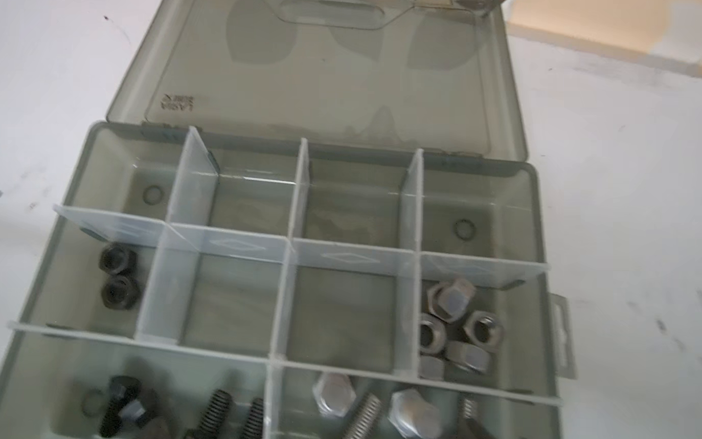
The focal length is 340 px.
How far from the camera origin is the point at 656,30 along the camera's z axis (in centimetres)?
36.3

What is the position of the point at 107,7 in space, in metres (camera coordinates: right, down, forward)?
(-0.244, -0.196, 0.328)

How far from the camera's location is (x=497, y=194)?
26.6 centimetres

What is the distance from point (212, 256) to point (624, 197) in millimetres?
312

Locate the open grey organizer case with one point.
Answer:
[541,221]

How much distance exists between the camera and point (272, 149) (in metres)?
0.231

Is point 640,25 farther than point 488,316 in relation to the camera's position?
Yes

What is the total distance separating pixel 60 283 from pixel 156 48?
21.8 cm

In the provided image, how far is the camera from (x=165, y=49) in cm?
30.9

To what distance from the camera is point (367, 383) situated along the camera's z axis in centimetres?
21.8

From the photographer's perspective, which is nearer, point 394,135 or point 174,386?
point 174,386

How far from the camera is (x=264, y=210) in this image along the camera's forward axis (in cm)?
25.5

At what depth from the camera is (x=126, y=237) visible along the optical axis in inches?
8.59

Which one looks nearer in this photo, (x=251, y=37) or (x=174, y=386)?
(x=174, y=386)

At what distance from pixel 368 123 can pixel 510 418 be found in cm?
22.0

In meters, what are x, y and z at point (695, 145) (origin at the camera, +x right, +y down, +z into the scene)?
(0.270, -0.053, 0.316)

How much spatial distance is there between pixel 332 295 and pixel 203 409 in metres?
0.108

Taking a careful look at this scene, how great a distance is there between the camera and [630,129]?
0.317 meters
